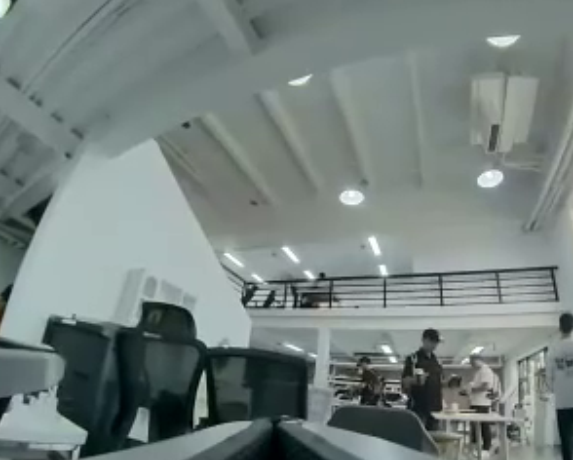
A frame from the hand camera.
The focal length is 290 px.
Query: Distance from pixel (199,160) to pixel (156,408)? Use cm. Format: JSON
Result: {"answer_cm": 610.1}
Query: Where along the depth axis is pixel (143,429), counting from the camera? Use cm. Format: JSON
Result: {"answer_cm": 109.8}
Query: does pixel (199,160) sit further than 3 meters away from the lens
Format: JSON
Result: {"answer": true}
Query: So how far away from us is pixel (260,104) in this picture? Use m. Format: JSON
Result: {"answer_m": 5.534}
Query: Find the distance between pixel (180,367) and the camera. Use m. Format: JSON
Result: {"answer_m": 1.252}
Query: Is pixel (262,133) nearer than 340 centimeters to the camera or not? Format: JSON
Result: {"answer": false}
